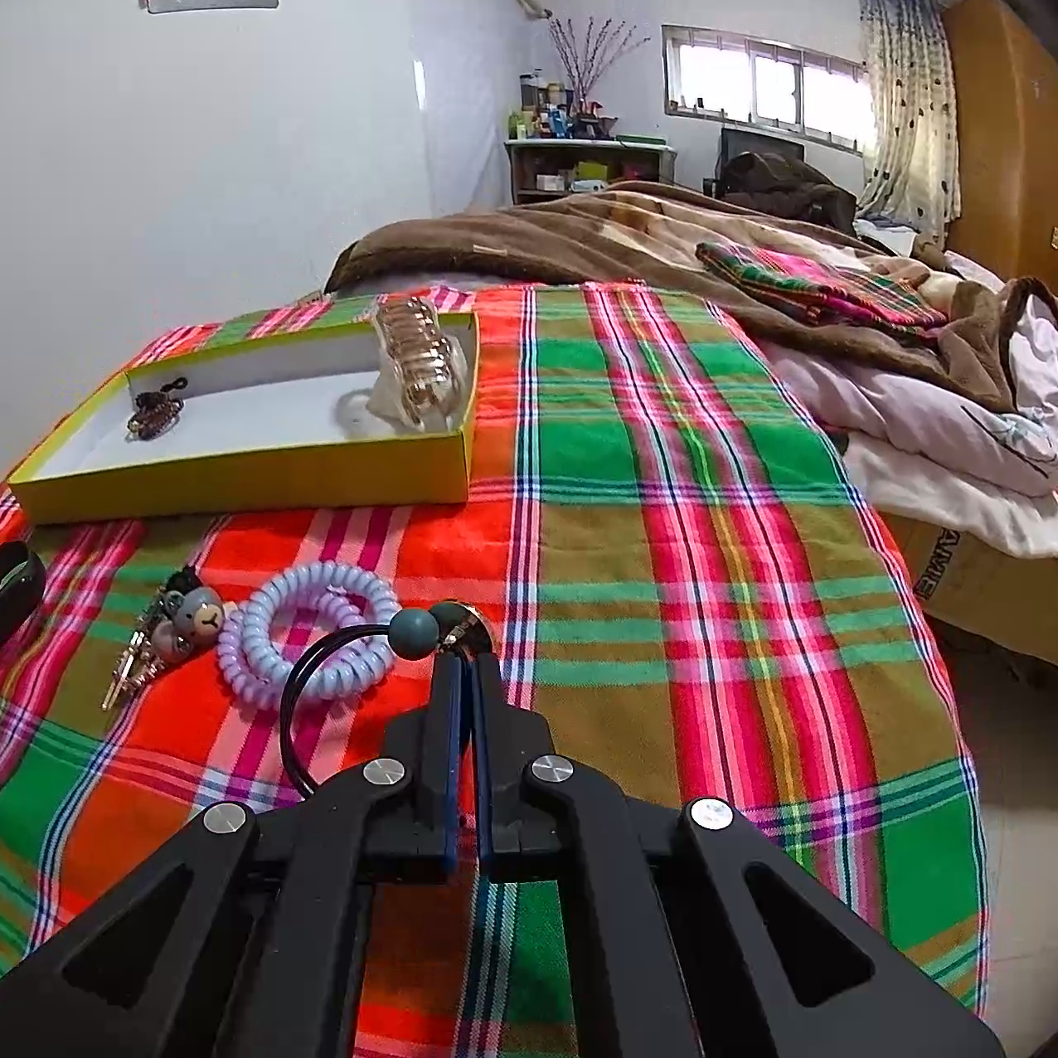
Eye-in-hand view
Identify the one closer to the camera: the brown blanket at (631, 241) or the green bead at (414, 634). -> the green bead
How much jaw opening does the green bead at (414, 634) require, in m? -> about 0.013m
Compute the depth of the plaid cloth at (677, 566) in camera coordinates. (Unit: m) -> about 0.175m
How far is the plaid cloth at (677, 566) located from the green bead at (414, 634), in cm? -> about 10.5cm
